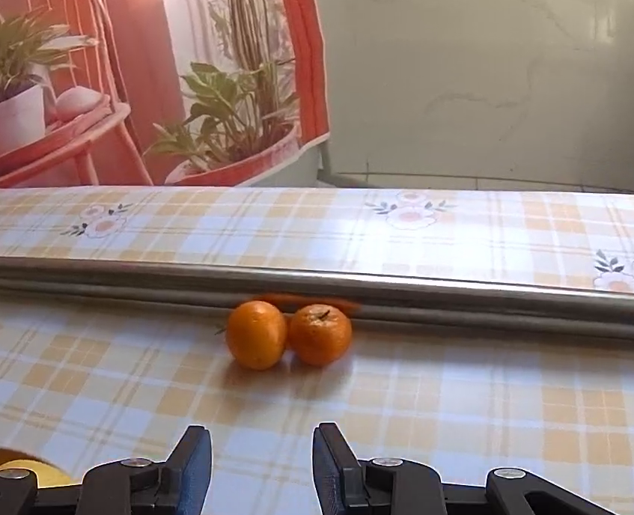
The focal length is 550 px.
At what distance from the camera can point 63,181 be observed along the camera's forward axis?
85.3 centimetres

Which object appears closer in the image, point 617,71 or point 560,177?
point 617,71

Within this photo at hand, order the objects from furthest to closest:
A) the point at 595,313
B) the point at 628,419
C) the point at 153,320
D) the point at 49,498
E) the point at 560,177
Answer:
the point at 560,177 > the point at 153,320 > the point at 595,313 > the point at 628,419 > the point at 49,498

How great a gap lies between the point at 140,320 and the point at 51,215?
0.756 ft

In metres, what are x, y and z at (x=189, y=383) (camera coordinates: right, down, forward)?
(-0.075, 0.074, 0.317)

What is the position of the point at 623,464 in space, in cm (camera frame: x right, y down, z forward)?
(15.6, 9.8, 23.6)

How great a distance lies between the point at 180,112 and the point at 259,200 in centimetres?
59.6

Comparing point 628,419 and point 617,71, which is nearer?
point 628,419

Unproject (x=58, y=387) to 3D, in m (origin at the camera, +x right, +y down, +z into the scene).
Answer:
(-0.163, 0.081, 0.322)

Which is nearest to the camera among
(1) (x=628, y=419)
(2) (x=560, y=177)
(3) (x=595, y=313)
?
(1) (x=628, y=419)

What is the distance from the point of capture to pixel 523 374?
0.962 feet

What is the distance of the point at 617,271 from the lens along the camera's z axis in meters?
0.359

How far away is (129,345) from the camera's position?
34.9 cm

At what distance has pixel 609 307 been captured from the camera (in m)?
0.294

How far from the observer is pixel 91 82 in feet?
2.771

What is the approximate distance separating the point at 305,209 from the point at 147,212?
0.489ft

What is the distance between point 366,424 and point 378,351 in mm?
53

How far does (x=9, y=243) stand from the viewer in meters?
0.485

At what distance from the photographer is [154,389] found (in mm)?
315

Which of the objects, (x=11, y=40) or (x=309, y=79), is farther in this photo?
(x=309, y=79)

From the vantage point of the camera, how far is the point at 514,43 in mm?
1243

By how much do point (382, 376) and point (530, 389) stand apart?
8.4cm

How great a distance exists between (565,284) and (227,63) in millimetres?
865
